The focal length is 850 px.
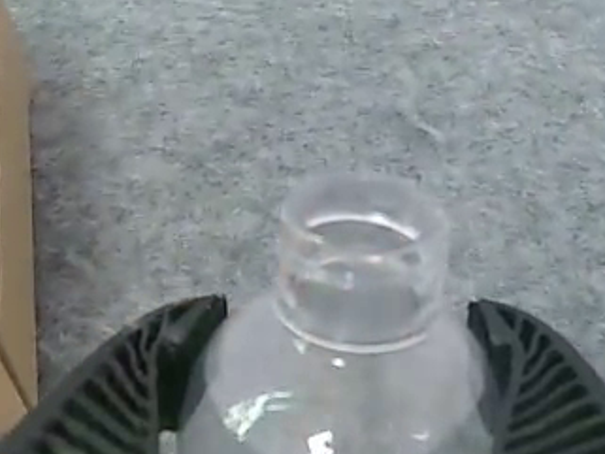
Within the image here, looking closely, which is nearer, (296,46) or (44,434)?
(44,434)

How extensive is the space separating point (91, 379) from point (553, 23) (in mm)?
325

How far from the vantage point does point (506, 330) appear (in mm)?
116

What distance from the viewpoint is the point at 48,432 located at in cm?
9.5

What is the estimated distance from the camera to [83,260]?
29.4 centimetres

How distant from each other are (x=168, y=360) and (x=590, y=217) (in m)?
0.230

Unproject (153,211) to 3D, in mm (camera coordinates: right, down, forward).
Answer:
(-53, -6, 307)

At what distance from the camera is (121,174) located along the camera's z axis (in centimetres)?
31.8

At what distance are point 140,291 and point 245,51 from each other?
12.5 centimetres

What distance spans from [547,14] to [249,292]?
201mm

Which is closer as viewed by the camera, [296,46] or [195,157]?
[195,157]

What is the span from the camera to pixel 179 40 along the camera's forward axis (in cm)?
36.5

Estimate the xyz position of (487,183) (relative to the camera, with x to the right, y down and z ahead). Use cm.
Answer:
(7.0, -1.6, 31.7)

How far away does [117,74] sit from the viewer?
352 mm

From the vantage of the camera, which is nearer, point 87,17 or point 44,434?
point 44,434

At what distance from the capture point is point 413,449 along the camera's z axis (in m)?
0.109

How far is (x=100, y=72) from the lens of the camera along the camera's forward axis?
0.352m
